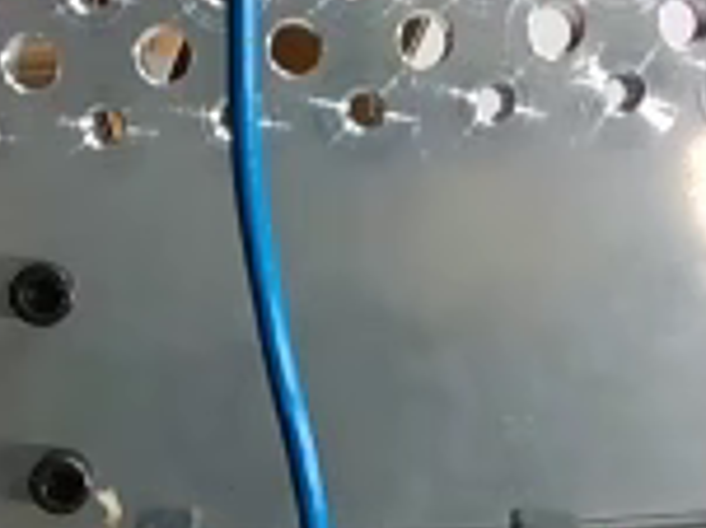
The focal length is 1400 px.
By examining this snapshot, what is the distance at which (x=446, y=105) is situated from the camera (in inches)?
8.71

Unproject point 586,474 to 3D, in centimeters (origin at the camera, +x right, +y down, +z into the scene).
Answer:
(3.8, 3.4, 22.9)

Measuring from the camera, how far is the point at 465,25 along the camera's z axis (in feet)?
0.72

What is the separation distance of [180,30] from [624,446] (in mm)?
96

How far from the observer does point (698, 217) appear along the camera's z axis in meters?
0.23

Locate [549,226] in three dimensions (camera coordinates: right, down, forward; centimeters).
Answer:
(3.1, -0.6, 22.4)

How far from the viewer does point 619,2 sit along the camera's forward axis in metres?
0.22

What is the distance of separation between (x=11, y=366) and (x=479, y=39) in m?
0.09

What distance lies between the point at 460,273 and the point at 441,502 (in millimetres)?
38

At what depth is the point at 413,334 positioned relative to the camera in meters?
0.22

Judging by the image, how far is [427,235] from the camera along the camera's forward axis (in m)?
0.22

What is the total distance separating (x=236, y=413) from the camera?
22.4 cm

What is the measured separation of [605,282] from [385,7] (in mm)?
55

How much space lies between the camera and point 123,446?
0.22 metres

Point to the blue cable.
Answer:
(259, 235)
